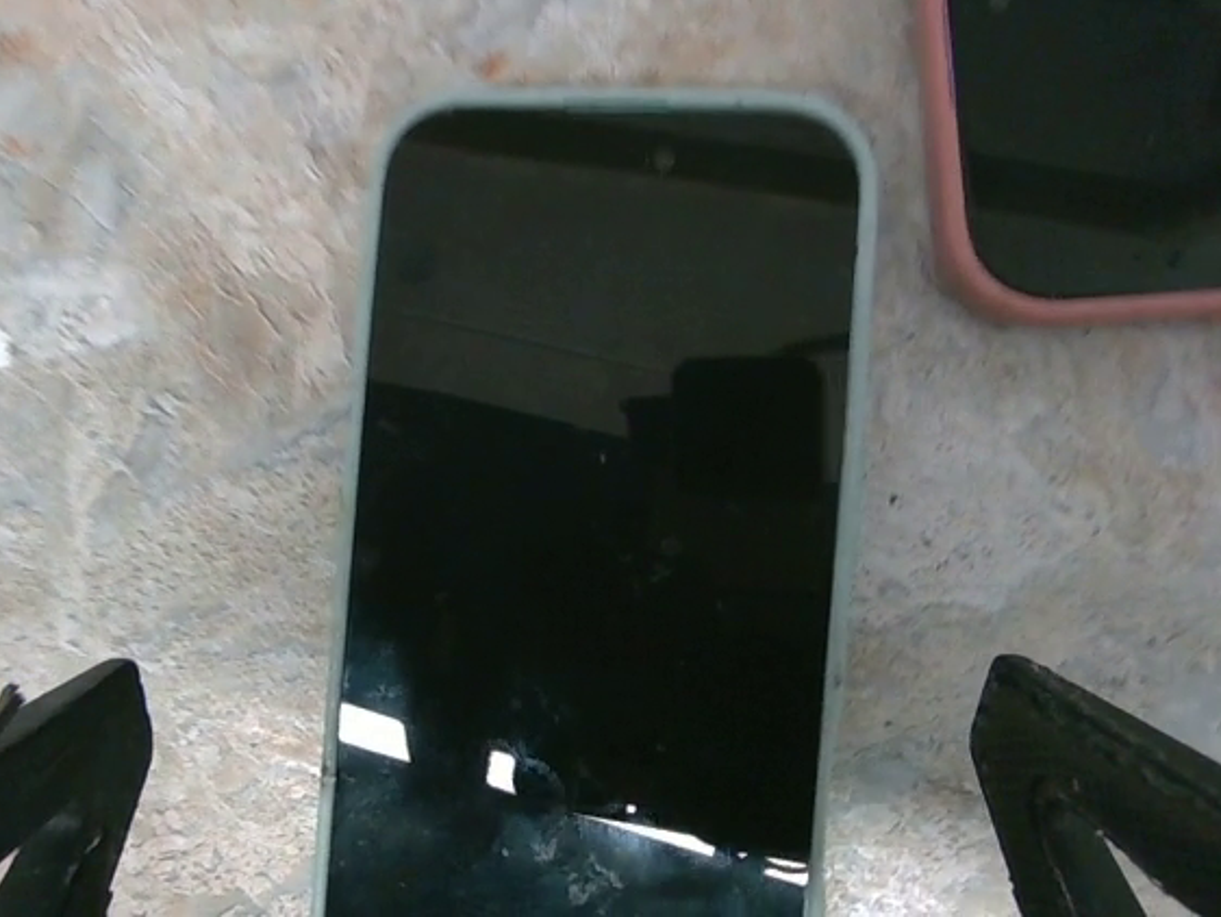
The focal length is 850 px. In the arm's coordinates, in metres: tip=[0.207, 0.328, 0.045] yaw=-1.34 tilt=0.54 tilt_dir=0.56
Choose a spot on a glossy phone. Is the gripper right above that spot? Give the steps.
Glossy phone: at (605, 487)
Spot straight below the gripper: (603, 647)
Offset right in the image ≈ 0.000 m
Offset up in the image ≈ 0.023 m
Image right, in the arm's axes = (cos(yaw), sin(yaw)) = (cos(-1.34), sin(-1.34)) = (0.229, -0.973)
Image up, in the arm's axes = (-sin(yaw), cos(yaw)) = (0.973, 0.229)
Move = offset right · image right + offset up · image up = 0.000 · (0.229, -0.973) + 0.023 · (0.973, 0.229) = (0.022, 0.005) m
Goal = tip + move = (0.207, 0.328) + (0.022, 0.005) = (0.229, 0.333) m
Length of the move = √(0.022² + 0.005²) = 0.023 m
Lined up (within 0.02 m)? 0.023 ≥ 0.02, so no
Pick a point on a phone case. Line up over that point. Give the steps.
Phone case: at (633, 101)
Spot straight below the gripper: (603, 647)
Offset right in the image ≈ 0.005 m
Offset up in the image ≈ 0.079 m
Image right, in the arm's axes = (cos(yaw), sin(yaw)) = (cos(-1.34), sin(-1.34)) = (0.229, -0.973)
Image up, in the arm's axes = (-sin(yaw), cos(yaw)) = (0.973, 0.229)
Move = offset right · image right + offset up · image up = 0.005 · (0.229, -0.973) + 0.079 · (0.973, 0.229) = (0.078, 0.013) m
Goal = tip + move = (0.207, 0.328) + (0.078, 0.013) = (0.285, 0.341) m
Length of the move = √(0.078² + 0.013²) = 0.079 m
Lined up to begin with (within 0.02 m)? 0.079 ≥ 0.02, so no
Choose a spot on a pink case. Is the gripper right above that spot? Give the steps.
Pink case: at (965, 277)
Spot straight below the gripper: (603, 647)
Offset right in the image ≈ 0.050 m
Offset up in the image ≈ 0.051 m
Image right, in the arm's axes = (cos(yaw), sin(yaw)) = (cos(-1.34), sin(-1.34)) = (0.229, -0.973)
Image up, in the arm's axes = (-sin(yaw), cos(yaw)) = (0.973, 0.229)
Move = offset right · image right + offset up · image up = 0.050 · (0.229, -0.973) + 0.051 · (0.973, 0.229) = (0.061, -0.037) m
Goal = tip + move = (0.207, 0.328) + (0.061, -0.037) = (0.268, 0.291) m
Length of the move = √(0.061² + (-0.037)²) = 0.071 m
Lined up (within 0.02 m)? 0.071 ≥ 0.02, so no
